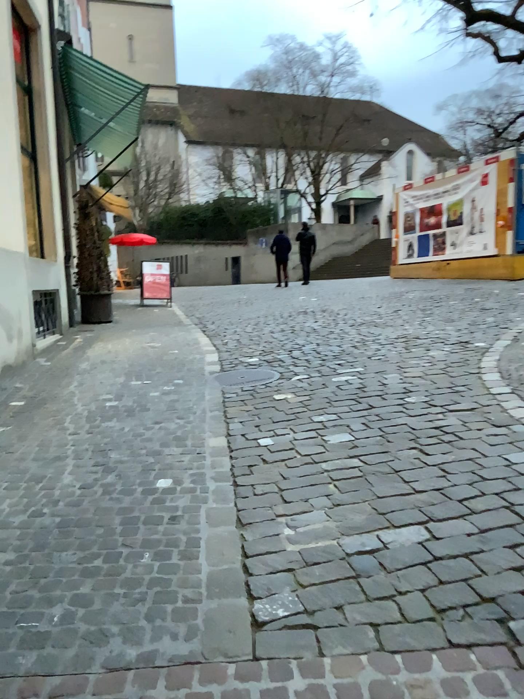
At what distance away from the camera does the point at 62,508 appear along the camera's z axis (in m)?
2.84

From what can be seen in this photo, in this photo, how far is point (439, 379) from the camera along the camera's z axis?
495 cm

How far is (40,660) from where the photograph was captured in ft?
5.90

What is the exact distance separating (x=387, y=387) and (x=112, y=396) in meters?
2.30

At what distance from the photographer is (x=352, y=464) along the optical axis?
3.27m

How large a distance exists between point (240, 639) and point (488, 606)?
0.87 m

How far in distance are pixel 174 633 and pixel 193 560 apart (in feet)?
1.48

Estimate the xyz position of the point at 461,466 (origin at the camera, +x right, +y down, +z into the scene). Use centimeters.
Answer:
(109, 68, 315)

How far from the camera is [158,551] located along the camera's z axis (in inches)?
95.0

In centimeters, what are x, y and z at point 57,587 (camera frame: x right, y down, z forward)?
(-77, 92, 218)

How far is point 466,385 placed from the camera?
4.73m

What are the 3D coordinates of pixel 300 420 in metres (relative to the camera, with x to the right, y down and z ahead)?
(0.28, 0.56, 4.11)

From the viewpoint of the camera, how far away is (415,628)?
190 centimetres

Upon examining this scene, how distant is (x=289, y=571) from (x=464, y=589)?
2.11 feet

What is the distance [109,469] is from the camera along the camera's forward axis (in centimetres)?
330

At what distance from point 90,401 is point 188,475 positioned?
1.81m

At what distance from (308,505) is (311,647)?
984 millimetres

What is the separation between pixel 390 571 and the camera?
7.27 feet
